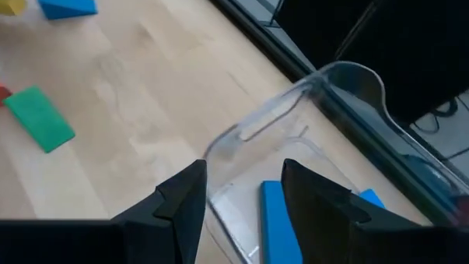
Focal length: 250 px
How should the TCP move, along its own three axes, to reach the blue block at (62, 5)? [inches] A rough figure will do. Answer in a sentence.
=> Using the gripper's own axes, the move from the fingertips to the blue block at (62, 5) is 8in to the left, 3in up and 9in forward.
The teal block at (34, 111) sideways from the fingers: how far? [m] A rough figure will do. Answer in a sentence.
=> The sideways correction needed to align the end effector with the teal block at (34, 111) is 0.19m to the left.
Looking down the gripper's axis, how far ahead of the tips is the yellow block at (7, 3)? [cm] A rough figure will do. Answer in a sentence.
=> In the gripper's forward direction, the gap from the tips to the yellow block at (7, 3) measures 20cm.
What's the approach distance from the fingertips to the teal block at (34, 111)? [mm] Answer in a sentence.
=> Along the gripper's pointing direction, the teal block at (34, 111) lies ahead of the fingertips by 126mm.
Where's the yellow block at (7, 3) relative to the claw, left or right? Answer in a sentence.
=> Horizontally, the yellow block at (7, 3) is offset from the gripper to the left.
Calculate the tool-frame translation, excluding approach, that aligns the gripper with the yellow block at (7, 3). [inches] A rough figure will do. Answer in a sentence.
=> To line the gripper up with the yellow block at (7, 3) in its own frame, it should move 10in to the left and 3in up.
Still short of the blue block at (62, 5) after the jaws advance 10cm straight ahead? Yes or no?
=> yes
